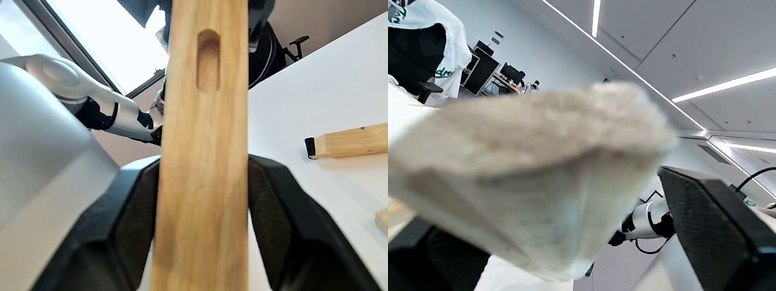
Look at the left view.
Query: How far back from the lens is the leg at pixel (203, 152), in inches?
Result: About 3.3 in
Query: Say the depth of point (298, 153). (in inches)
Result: About 12.7 in
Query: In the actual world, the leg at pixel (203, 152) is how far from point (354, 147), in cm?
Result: About 27.1 cm
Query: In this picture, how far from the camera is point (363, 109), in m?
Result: About 0.315 m
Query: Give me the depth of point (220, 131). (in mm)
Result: About 85 mm
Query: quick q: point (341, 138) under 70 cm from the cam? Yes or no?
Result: Yes
